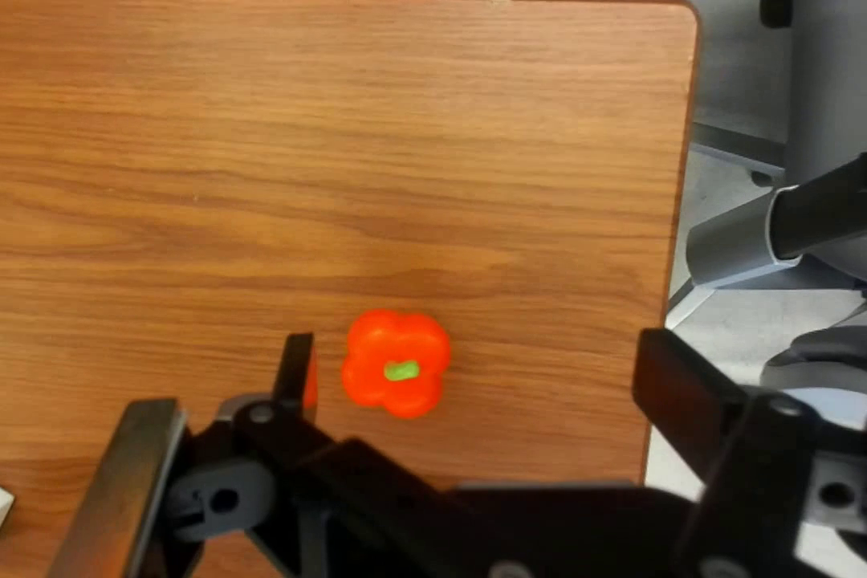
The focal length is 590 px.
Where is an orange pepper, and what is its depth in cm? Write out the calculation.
Position in the image: (399, 343)
Opposite edges: (347, 354), (443, 371)
Size in pixels = √((443 - 347)² + (371 - 354)²) = 97 px
Actual size ≈ 4.5 cm
Depth = focal length · actual size / size in pixels = 590 · 4.5 / 97 = 27.4 cm
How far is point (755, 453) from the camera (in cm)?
9.6
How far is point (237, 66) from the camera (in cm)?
29.9
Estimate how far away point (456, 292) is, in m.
0.302
